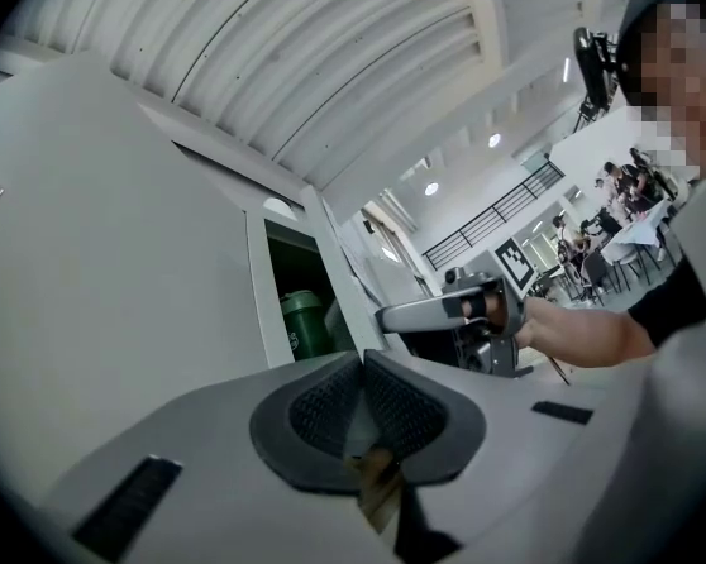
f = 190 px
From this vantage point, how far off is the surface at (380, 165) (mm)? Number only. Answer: 1239
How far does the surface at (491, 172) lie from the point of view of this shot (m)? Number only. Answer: 4.993
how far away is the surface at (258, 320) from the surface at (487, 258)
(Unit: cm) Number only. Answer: 24.2
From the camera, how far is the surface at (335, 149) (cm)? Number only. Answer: 122.4
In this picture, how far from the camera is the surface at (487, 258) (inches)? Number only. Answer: 6.8
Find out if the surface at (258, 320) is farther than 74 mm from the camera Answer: yes
